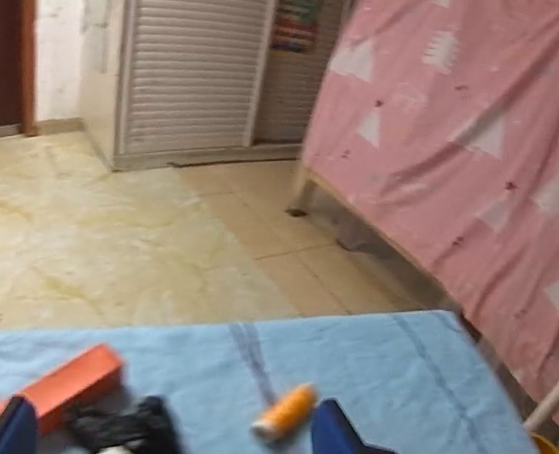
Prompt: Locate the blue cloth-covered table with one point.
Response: 386,362

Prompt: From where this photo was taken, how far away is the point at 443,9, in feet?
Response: 4.8 ft

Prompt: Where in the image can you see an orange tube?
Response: 285,410

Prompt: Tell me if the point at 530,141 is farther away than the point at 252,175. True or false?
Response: false

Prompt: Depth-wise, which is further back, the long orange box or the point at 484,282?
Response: the point at 484,282

